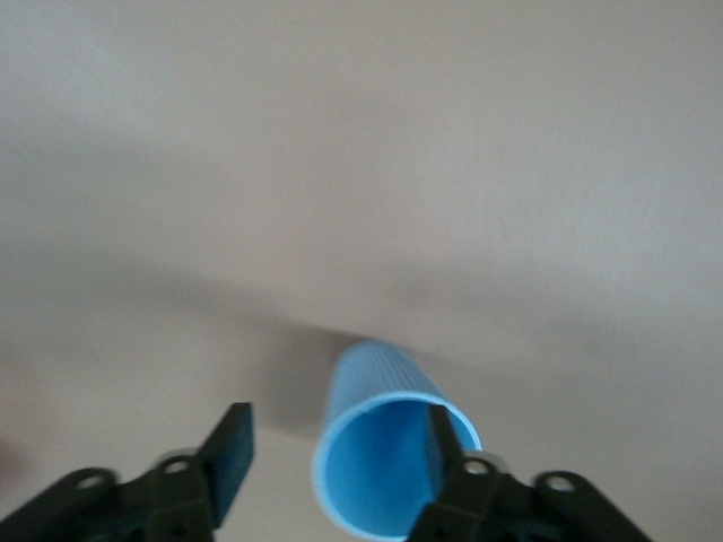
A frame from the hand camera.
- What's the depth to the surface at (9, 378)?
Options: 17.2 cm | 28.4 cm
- 28.4 cm
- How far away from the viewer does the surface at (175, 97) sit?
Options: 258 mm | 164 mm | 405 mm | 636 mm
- 258 mm
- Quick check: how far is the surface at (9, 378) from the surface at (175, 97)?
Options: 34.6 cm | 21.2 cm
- 21.2 cm
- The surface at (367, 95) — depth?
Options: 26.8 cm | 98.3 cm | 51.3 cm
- 26.8 cm
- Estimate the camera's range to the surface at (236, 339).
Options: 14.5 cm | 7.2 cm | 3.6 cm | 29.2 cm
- 29.2 cm
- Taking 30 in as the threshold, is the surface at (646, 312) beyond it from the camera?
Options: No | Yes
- No
